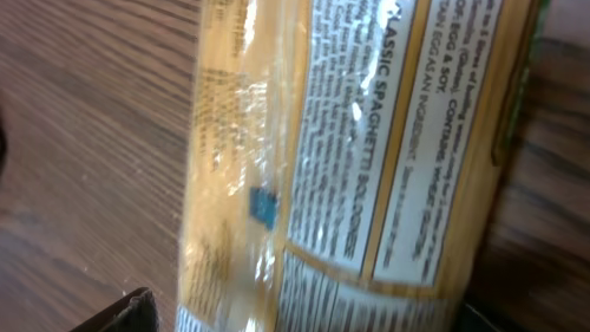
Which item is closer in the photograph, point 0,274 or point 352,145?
point 352,145

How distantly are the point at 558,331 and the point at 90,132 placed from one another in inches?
7.44

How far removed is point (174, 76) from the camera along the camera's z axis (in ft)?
0.472

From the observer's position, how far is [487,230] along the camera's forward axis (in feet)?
0.306

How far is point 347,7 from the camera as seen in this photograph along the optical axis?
0.217ft

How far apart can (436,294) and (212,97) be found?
6.8 centimetres

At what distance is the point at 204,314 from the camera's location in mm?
107

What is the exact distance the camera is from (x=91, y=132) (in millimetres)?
178

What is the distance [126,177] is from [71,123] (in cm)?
4.7

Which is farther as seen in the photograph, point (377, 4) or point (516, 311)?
point (516, 311)

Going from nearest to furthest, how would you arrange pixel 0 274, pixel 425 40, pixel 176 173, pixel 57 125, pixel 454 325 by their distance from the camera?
pixel 425 40
pixel 454 325
pixel 176 173
pixel 57 125
pixel 0 274

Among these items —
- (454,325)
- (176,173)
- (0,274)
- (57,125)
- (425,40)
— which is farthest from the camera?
(0,274)

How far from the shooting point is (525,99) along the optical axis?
8.5cm

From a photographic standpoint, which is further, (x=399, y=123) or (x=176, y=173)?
(x=176, y=173)

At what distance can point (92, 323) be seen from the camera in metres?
0.074

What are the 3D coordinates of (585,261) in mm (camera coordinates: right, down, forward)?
(65, 21, 83)

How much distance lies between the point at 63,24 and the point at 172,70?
77 millimetres

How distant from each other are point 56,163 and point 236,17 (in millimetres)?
162

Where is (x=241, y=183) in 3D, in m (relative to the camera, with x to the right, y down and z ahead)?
(-0.013, 0.004, 0.092)

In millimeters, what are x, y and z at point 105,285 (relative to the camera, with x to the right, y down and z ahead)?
(-94, 59, 190)

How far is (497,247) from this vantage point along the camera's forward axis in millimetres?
93

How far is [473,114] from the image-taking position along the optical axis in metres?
0.067
